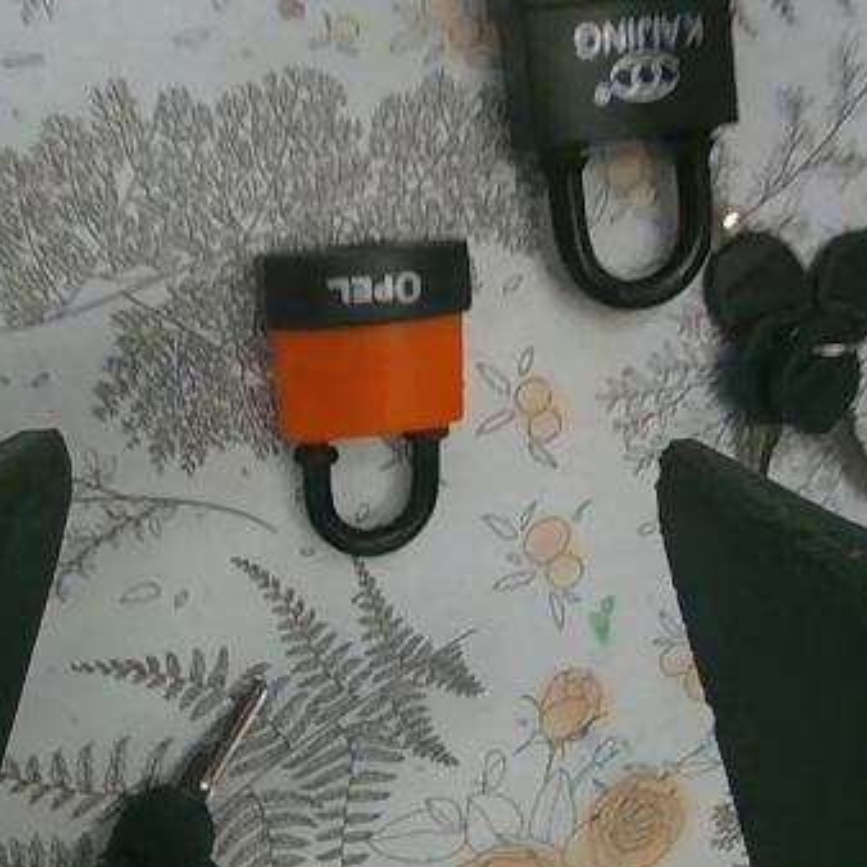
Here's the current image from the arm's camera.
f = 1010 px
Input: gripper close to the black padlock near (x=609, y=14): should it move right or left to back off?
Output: Left
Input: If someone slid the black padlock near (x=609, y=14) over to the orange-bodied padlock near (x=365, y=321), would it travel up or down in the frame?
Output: Down
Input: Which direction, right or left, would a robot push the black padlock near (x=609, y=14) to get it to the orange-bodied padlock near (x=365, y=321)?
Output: Left
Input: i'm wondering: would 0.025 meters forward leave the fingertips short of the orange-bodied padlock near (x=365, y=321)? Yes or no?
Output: Yes
